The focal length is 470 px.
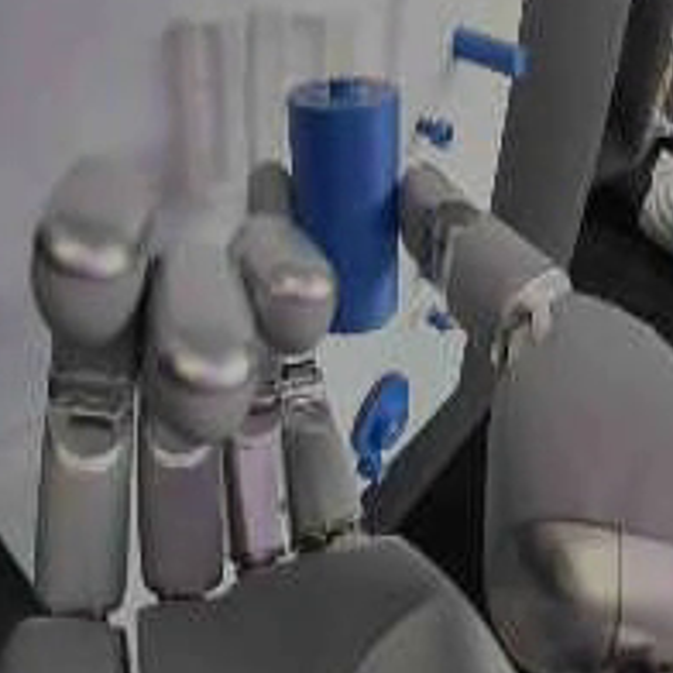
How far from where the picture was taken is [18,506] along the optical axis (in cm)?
15.9

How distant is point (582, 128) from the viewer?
0.518 meters

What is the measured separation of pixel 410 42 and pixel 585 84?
38.7cm

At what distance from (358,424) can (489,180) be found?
0.612 feet

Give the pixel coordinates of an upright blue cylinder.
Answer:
(338, 190)

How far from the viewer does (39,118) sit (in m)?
0.115

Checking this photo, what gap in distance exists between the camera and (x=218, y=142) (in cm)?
16.3

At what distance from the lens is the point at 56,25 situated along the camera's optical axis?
10.7 centimetres

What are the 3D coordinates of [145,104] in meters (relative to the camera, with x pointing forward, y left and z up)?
(0.137, 0.064, 0.060)

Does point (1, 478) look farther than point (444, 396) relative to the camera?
No

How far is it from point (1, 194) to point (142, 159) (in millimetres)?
48

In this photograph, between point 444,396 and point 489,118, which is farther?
point 444,396

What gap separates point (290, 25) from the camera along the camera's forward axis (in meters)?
0.162

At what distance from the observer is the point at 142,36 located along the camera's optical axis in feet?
0.414

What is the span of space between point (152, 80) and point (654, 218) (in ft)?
5.597

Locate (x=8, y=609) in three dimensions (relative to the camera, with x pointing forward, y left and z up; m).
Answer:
(0.175, 0.155, -0.106)

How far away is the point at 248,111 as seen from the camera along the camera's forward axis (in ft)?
0.546

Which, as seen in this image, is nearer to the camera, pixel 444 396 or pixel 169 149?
pixel 169 149
